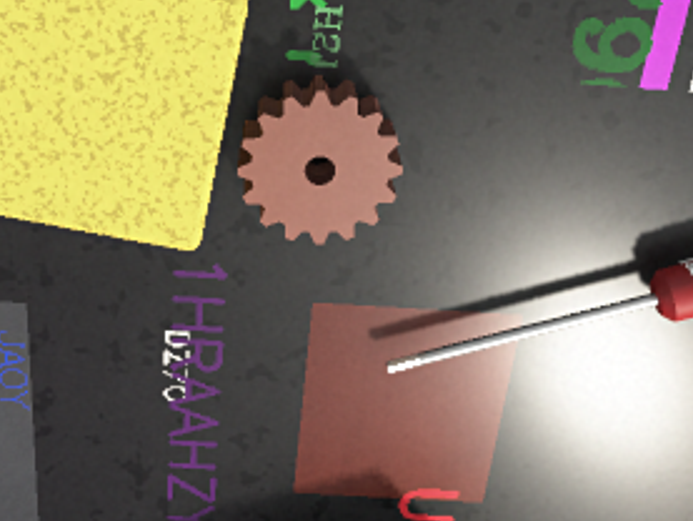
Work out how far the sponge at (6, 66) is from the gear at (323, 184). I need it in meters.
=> 0.089m.
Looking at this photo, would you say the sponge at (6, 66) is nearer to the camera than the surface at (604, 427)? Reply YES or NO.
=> YES.
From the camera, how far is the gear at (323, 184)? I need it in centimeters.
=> 26.1cm.
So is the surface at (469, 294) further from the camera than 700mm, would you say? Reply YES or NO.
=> NO.
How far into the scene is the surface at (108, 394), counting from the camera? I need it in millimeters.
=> 307mm.
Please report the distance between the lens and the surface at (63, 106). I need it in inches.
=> 9.0in.
